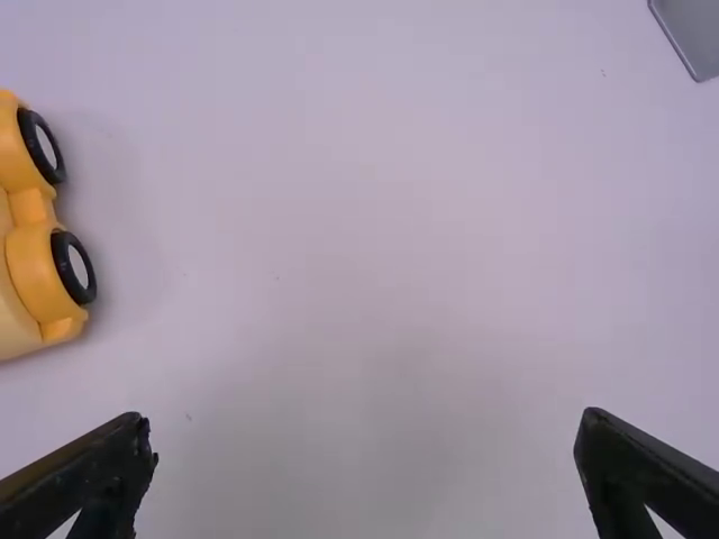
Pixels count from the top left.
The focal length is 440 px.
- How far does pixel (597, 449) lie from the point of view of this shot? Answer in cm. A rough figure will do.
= 9
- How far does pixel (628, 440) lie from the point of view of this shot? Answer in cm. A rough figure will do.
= 8
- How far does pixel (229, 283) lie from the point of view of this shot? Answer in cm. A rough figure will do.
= 18
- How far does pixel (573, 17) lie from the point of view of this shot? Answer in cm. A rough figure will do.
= 25
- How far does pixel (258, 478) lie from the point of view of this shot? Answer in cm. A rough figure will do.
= 16
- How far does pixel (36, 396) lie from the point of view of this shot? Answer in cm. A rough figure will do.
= 15
